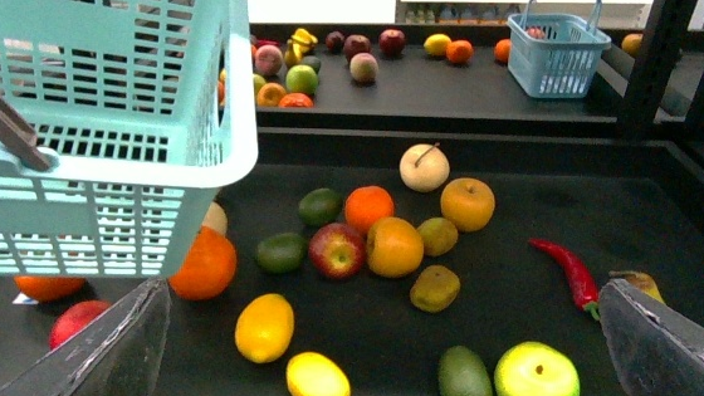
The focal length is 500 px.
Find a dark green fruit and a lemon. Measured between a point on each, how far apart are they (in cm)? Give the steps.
Dark green fruit: pixel (465, 384), depth ~ 52.4 cm
Lemon: pixel (317, 384), depth ~ 53.0 cm
Offset across the image ~ 15.6 cm
Depth offset = 53.0 - 52.4 = 0.6 cm
Total distance = sqrt(offset across the image**2 + depth offset**2) = sqrt(15.6**2 + 0.6**2) = 15.6 cm
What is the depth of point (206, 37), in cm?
53.1
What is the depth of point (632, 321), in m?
0.09
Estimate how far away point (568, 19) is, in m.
1.52
